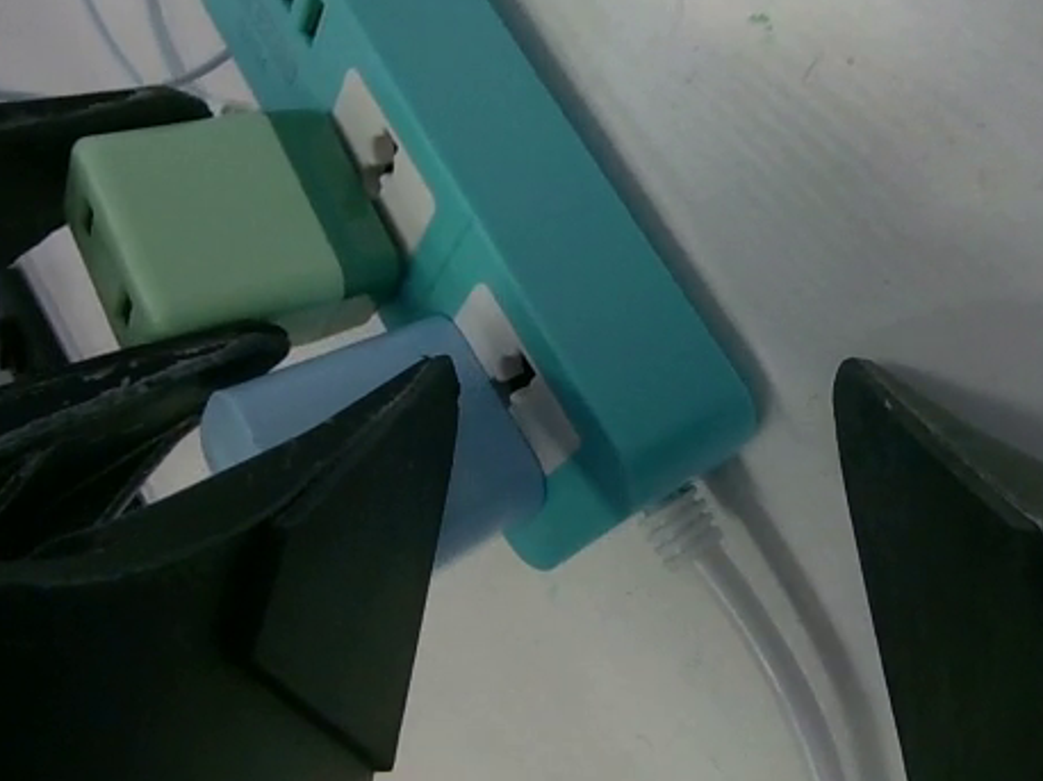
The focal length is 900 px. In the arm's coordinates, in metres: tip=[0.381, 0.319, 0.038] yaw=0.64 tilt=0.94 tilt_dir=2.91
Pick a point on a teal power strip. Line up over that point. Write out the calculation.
Teal power strip: at (345, 3)
Where the gripper would land: (645, 376)
Offset right in the image ≈ -0.060 m
Offset up in the image ≈ 0.062 m
Image right, in the arm's axes = (cos(yaw), sin(yaw)) = (cos(0.64), sin(0.64)) = (0.802, 0.597)
Image up, in the arm's axes = (-sin(yaw), cos(yaw)) = (-0.597, 0.802)
Move = offset right * image right + offset up * image up = -0.060 * (0.802, 0.597) + 0.062 * (-0.597, 0.802) = (-0.085, 0.014) m
Target = tip + move = (0.381, 0.319) + (-0.085, 0.014) = (0.296, 0.333) m
Distance to move = sqrt((-0.085)^2 + 0.014^2) = 0.086 m
Lined up to begin with (within 0.02 m)? 0.086 >= 0.02, so no
